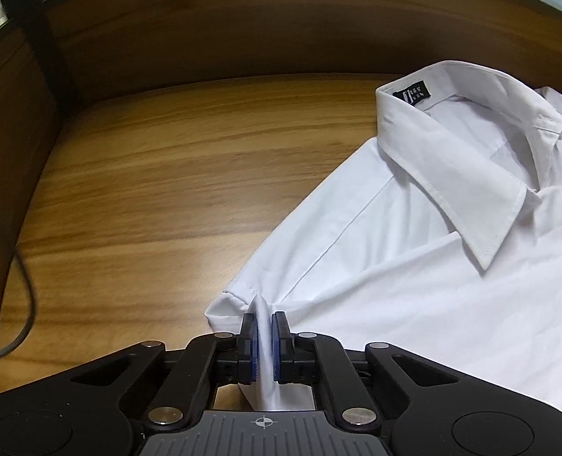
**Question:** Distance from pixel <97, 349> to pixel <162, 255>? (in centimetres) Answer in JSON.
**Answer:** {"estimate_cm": 7.4}

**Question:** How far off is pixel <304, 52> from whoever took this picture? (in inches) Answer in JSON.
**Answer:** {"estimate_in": 11.2}

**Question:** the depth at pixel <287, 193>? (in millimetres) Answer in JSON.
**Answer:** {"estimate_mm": 231}

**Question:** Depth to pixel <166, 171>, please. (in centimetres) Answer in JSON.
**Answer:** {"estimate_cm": 24.3}

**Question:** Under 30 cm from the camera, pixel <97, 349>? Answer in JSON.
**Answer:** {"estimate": true}

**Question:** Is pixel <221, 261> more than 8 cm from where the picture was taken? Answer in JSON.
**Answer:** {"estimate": true}

